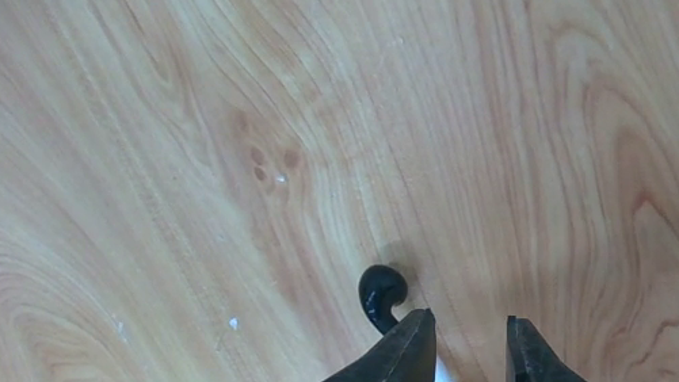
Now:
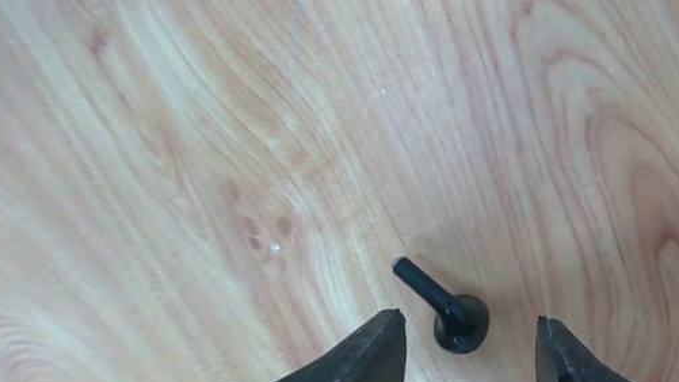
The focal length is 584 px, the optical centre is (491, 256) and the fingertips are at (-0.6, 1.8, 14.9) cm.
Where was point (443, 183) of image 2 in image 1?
[449, 132]
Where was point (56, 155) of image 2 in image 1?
[55, 67]
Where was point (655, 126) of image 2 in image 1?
[643, 100]
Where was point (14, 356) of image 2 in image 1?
out of view
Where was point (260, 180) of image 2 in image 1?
[271, 113]
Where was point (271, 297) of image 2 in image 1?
[271, 226]
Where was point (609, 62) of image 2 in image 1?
[609, 39]
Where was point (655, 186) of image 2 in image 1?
[638, 152]
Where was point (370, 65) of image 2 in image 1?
[391, 15]
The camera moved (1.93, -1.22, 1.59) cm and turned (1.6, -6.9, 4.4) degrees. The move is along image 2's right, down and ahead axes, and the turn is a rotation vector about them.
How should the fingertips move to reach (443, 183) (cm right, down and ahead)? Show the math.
Match in image 1: (449, 132)
Lens distortion: small
With the camera's turn undone = (449, 132) rotated by (-1.6, 6.9, -4.4) degrees = (511, 150)
Parallax in x = 511 - 443 = 68 px
Pixels from centre = 511 - 491 = 20 px
Depth = (focal length * move right - pixels from centre * move ahead) / parallax = (584 * 1.93 - 20 * 1.59) / 68 = (1127.12 - 31.8) / 68 = 1095.32 / 68 = 16.1 cm
Right of the camera = (x - centre x) * depth / focal length = (443 - 491) * 16.1 / 584 = -1.3 cm
Down from the camera = (y - centre y) * depth / focal length = (183 - 256) * 16.1 / 584 = -2.0 cm
Offset = (right, down, depth) - fingertips = (-1.3, -2.0, 16.1) - (-0.6, 1.8, 14.9) = (-0.7, -3.8, 1.2) cm
Between the fingers? no
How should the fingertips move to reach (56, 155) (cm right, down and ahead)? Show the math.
Match in image 1: (55, 67)
Lens distortion: small
With the camera's turn undone = (55, 67) rotated by (-1.6, 6.9, -4.4) degrees = (147, 127)
Parallax in x = 147 - 56 = 91 px
Pixels from centre = 147 - 491 = -344 px
Depth = (focal length * move right - pixels from centre * move ahead) / parallax = (584 * 1.93 - (-344) * 1.59) / 91 = (1127.12 - (-546.96)) / 91 = 1674.08 / 91 = 18.4 cm
Right of the camera ~ -13.9 cm
Down from the camera ~ -3.3 cm
Offset = (right, down, depth) - fingertips = (-13.9, -3.3, 18.4) - (-0.6, 1.8, 14.9) = (-13.3, -5.1, 3.5) cm
Between the fingers? no
